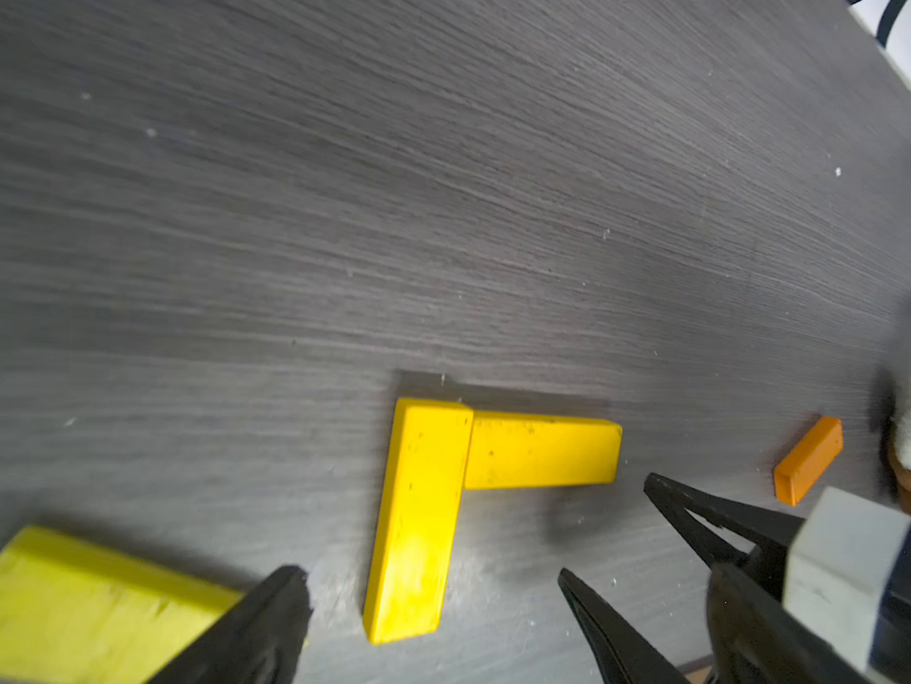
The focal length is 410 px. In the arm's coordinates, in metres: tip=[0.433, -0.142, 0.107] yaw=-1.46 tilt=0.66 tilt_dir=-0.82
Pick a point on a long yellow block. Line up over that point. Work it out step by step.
Long yellow block: pixel (524, 449)
Going straight down, the gripper lands at: (393, 482)
Offset right in the picture ~ 0.061 m
Offset up in the picture ~ 0.001 m
Picture right, in the arm's axes = (cos(yaw), sin(yaw)) = (cos(-1.46), sin(-1.46)) = (0.111, -0.994)
Picture up, in the arm's axes = (-sin(yaw), cos(yaw)) = (0.994, 0.111)
Move = offset right * picture right + offset up * picture up = 0.061 * (0.111, -0.994) + 0.001 * (0.994, 0.111) = (0.008, -0.061) m
Target = tip + move = (0.433, -0.142) + (0.008, -0.061) = (0.441, -0.203) m
Length of the move = sqrt(0.008**2 + (-0.061)**2) = 0.062 m
Lined up already (within 0.02 m)? 0.062 >= 0.02, so no
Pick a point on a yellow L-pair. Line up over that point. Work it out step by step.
Yellow L-pair: pixel (458, 449)
Going straight down, the gripper lands at: (393, 482)
Offset right in the picture ~ 0.027 m
Offset up in the picture ~ 0.007 m
Picture right, in the arm's axes = (cos(yaw), sin(yaw)) = (cos(-1.46), sin(-1.46)) = (0.111, -0.994)
Picture up, in the arm's axes = (-sin(yaw), cos(yaw)) = (0.994, 0.111)
Move = offset right * picture right + offset up * picture up = 0.027 * (0.111, -0.994) + 0.007 * (0.994, 0.111) = (0.010, -0.026) m
Target = tip + move = (0.433, -0.142) + (0.010, -0.026) = (0.443, -0.168) m
Length of the move = sqrt(0.010**2 + (-0.026)**2) = 0.028 m
Lined up already (within 0.02 m)? 0.028 >= 0.02, so no
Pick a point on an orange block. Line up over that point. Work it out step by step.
Orange block: pixel (804, 465)
Going straight down, the gripper lands at: (393, 482)
Offset right in the picture ~ 0.339 m
Offset up in the picture ~ -0.057 m (measured in the arm's xy plane; from this camera angle, the point appears above the landing spot)
Picture right, in the arm's axes = (cos(yaw), sin(yaw)) = (cos(-1.46), sin(-1.46)) = (0.111, -0.994)
Picture up, in the arm's axes = (-sin(yaw), cos(yaw)) = (0.994, 0.111)
Move = offset right * picture right + offset up * picture up = 0.339 * (0.111, -0.994) + (-0.057) * (0.994, 0.111) = (-0.019, -0.343) m
Target = tip + move = (0.433, -0.142) + (-0.019, -0.343) = (0.414, -0.485) m
Length of the move = sqrt((-0.019)**2 + (-0.343)**2) = 0.344 m
Lined up already (within 0.02 m)? 0.344 >= 0.02, so no
